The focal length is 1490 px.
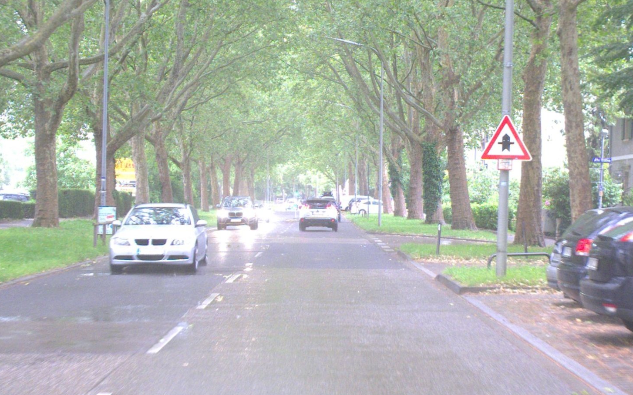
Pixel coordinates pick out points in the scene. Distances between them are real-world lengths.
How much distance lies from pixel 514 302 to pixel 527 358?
262 inches

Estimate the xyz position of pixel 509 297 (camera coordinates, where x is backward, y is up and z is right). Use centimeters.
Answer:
(-2217, -149, 288)

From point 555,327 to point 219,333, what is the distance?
12.6 feet

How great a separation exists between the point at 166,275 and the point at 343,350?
13205 millimetres

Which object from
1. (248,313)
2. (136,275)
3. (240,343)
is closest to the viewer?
(240,343)

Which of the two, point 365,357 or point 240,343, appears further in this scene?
point 240,343

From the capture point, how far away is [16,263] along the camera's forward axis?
1150 inches

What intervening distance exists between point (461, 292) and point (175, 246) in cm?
852

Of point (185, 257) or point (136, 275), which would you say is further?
point (185, 257)

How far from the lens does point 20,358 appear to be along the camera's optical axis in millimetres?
13973

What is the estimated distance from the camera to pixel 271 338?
51.9 feet

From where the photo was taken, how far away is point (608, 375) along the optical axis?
41.4ft

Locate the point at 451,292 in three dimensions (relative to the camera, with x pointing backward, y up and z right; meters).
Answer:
(-23.99, -1.52, 2.17)

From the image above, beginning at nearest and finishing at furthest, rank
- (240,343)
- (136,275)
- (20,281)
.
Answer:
(240,343) < (20,281) < (136,275)

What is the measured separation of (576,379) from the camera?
1263cm

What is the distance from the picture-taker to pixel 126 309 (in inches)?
775

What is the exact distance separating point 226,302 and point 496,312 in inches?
148

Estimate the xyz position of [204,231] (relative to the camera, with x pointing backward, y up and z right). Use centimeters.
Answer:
(-3089, -71, -231)

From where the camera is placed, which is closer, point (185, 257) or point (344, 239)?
point (344, 239)

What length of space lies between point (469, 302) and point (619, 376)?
9065mm

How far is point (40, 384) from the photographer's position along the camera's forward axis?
1204 centimetres

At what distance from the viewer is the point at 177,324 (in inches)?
687

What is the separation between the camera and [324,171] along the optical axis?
24281 mm
